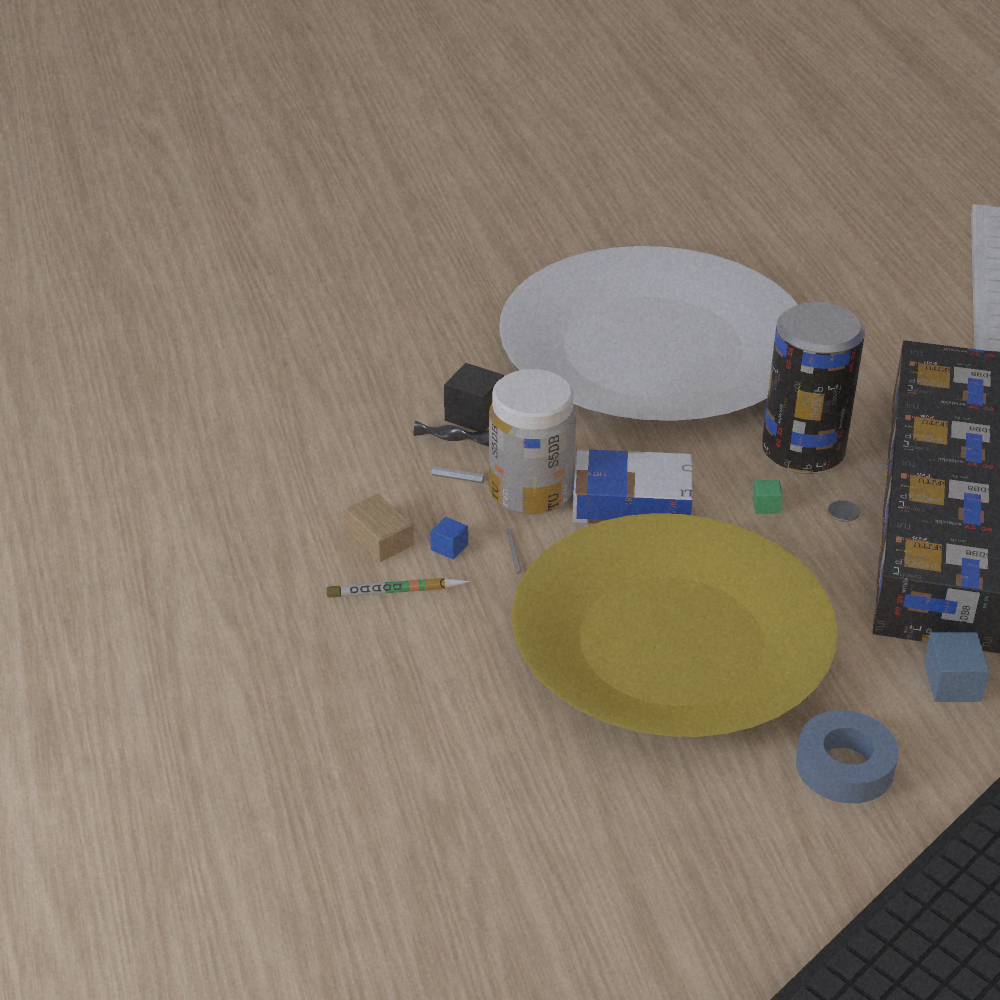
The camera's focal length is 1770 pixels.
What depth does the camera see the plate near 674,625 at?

Approximately 1.24 m.

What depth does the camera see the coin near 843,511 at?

Approximately 1.34 m.

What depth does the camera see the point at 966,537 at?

Approximately 1.24 m.

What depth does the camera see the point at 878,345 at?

Approximately 1.52 m.

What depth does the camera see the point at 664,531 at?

Approximately 1.30 m.

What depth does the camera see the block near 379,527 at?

Approximately 1.29 m.

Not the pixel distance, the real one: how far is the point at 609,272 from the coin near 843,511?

Approximately 0.36 m.

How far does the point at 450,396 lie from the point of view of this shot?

Approximately 1.41 m.

